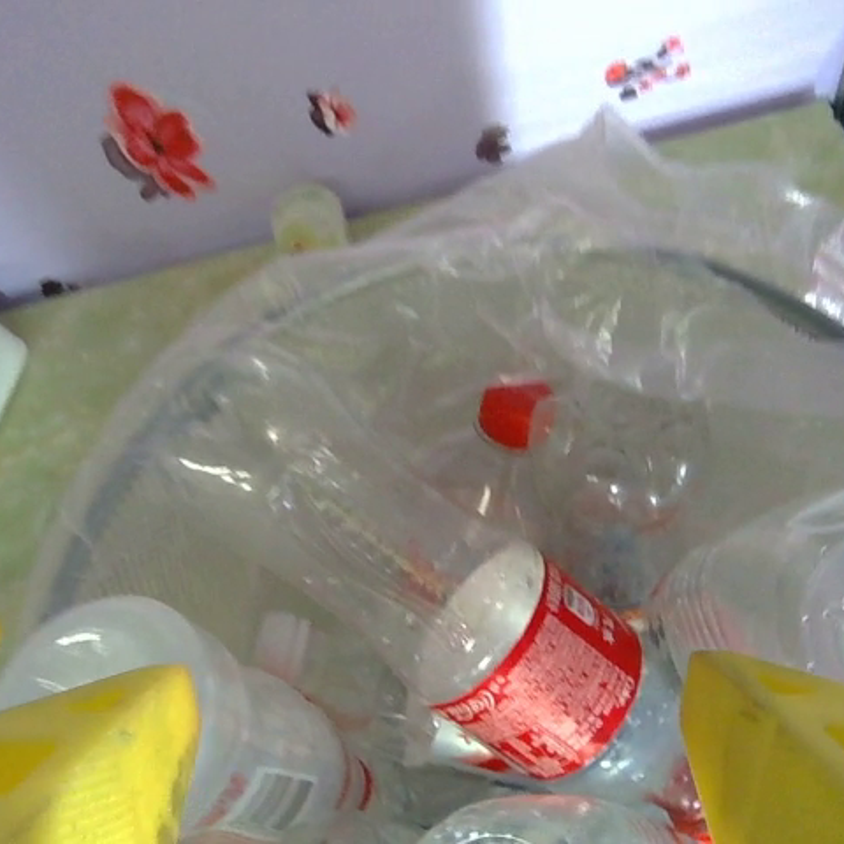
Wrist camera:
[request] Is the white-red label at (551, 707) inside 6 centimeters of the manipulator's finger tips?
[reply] No.
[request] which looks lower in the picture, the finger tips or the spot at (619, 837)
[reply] The spot at (619, 837).
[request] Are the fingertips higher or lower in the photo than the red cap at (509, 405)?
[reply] Lower.
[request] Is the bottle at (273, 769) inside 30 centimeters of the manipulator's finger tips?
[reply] Yes.
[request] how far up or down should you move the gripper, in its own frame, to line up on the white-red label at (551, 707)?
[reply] 8.8 centimeters down.
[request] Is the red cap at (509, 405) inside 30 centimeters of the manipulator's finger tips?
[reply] Yes.
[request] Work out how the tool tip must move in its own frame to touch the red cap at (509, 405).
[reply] 3.1 centimeters right / 3.4 centimeters down / 17.9 centimeters forward.
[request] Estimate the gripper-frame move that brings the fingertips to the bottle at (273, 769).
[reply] 4.5 centimeters left / 9.8 centimeters down / 6.5 centimeters forward.
